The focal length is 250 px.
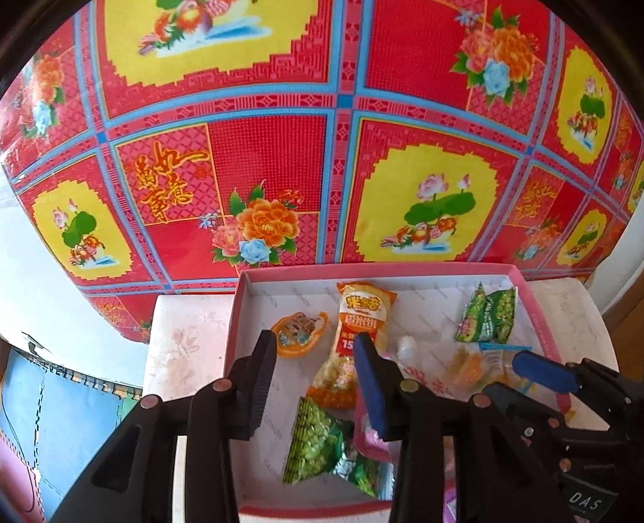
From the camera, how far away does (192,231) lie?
160 mm

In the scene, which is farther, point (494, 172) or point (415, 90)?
point (494, 172)

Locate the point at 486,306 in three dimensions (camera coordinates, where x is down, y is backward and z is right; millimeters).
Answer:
(37, -179, 143)

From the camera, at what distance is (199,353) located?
0.550 feet

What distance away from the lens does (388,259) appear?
0.20 m

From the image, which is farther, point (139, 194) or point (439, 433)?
point (139, 194)

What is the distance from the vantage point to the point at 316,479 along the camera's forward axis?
11.3cm

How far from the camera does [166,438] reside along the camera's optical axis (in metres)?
0.05

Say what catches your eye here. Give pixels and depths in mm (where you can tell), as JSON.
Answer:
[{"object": "orange rice cake packet", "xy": [353, 331]}, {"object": "pink tray", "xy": [436, 268], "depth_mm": 211}, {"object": "green pea bag", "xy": [323, 443], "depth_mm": 108}, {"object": "small round orange snack", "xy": [298, 334], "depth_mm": 170}]

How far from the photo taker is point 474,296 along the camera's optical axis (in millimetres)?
190

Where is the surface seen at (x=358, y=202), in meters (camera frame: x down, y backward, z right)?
(-0.039, -0.160, 0.024)

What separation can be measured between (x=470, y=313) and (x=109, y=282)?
0.34m

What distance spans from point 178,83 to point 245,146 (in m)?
0.06

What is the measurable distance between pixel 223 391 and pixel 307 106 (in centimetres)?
13.3

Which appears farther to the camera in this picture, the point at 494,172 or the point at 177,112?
the point at 494,172

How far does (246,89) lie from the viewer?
99 mm

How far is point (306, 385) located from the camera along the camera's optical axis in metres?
0.16

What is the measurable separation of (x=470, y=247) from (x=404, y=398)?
18.1cm
